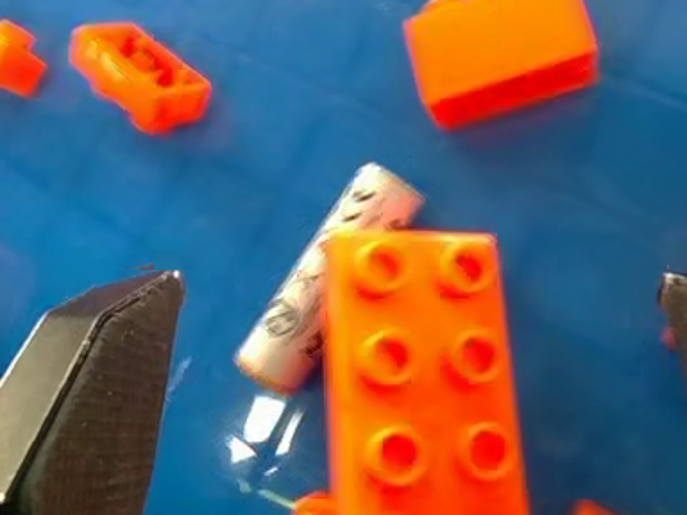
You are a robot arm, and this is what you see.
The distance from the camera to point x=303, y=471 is 0.143 m.
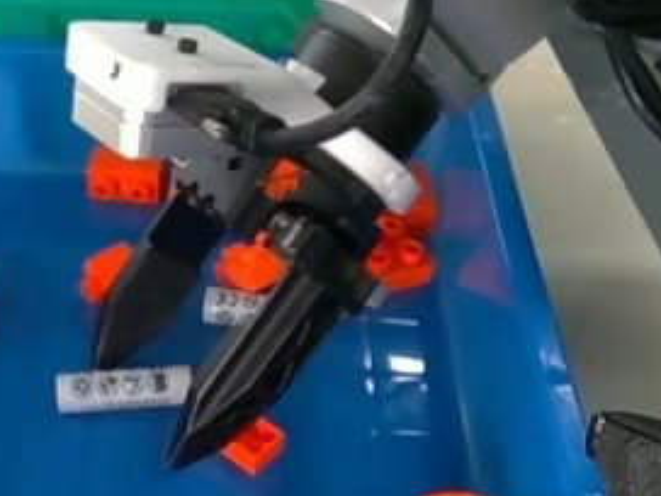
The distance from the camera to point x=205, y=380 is 0.272 m.
